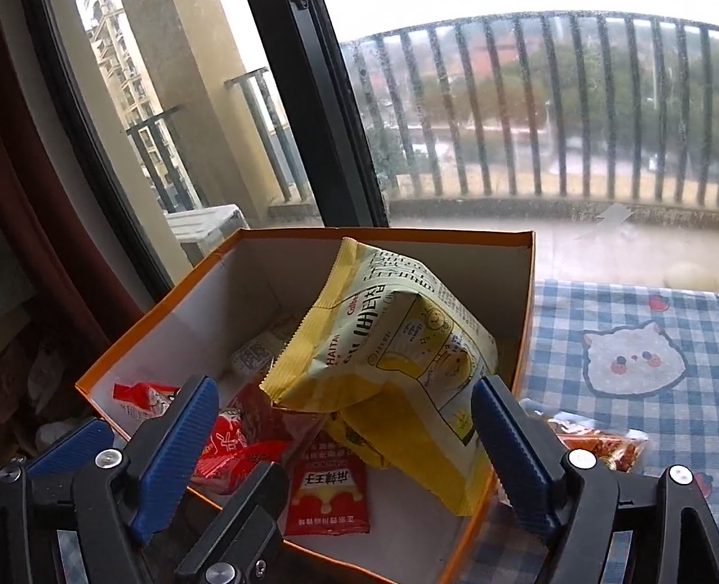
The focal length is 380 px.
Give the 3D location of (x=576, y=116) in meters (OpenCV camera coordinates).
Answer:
(0.294, -0.231, 0.414)

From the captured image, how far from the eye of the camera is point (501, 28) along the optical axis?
381 millimetres

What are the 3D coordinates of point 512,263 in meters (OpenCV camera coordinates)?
(0.111, -0.020, 0.262)

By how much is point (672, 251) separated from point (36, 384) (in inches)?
75.28

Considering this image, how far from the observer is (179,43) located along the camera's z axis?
5.736 feet

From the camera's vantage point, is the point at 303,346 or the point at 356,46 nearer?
the point at 303,346

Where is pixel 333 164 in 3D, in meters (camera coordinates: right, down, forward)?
(-0.037, -0.188, 0.542)

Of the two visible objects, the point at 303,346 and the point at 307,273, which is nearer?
the point at 303,346

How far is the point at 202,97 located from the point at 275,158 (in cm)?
63.7

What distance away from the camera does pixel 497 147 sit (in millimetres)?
498

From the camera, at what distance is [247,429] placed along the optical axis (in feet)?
0.94

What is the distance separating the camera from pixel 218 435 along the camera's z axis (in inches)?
8.78

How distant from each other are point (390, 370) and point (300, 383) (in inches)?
2.10

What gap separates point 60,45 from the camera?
65.5 cm

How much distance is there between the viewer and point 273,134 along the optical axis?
2277 mm

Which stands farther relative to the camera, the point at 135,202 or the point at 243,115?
the point at 243,115

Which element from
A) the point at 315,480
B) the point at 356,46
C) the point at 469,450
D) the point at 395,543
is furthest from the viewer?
the point at 356,46

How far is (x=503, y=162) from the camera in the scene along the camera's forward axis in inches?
20.09

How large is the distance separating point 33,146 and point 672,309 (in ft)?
4.45

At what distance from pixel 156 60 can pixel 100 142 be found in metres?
1.58

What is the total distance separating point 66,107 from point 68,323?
0.66 metres

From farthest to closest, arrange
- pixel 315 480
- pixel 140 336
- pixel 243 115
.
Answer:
pixel 243 115 → pixel 140 336 → pixel 315 480

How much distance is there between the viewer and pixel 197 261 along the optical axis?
145.9 centimetres
